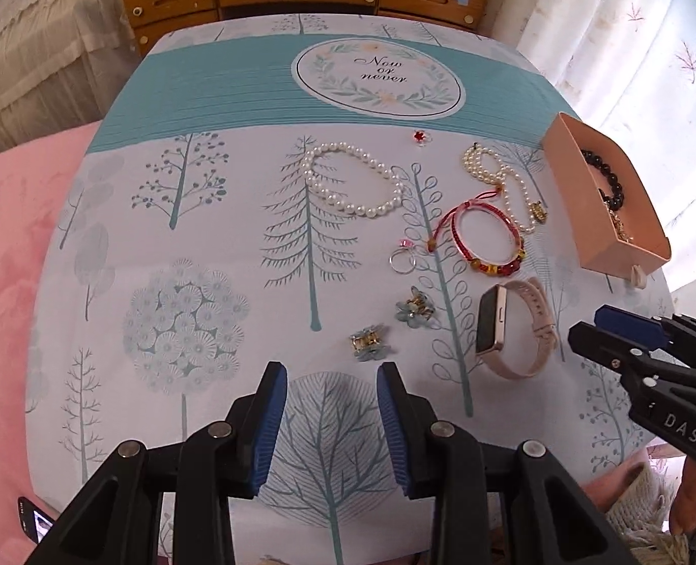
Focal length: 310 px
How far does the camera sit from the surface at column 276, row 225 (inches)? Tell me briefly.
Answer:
The depth of the surface at column 276, row 225 is 7.9 in.
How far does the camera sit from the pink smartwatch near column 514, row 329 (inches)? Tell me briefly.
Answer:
The depth of the pink smartwatch near column 514, row 329 is 7.4 in.
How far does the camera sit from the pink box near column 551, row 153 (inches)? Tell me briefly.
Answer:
The depth of the pink box near column 551, row 153 is 10.3 in.
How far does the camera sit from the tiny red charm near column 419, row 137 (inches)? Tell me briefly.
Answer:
The depth of the tiny red charm near column 419, row 137 is 9.4 in.
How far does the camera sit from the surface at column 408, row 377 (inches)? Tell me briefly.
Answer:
The depth of the surface at column 408, row 377 is 6.7 in.
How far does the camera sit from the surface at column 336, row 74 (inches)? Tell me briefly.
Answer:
The depth of the surface at column 336, row 74 is 11.1 in.
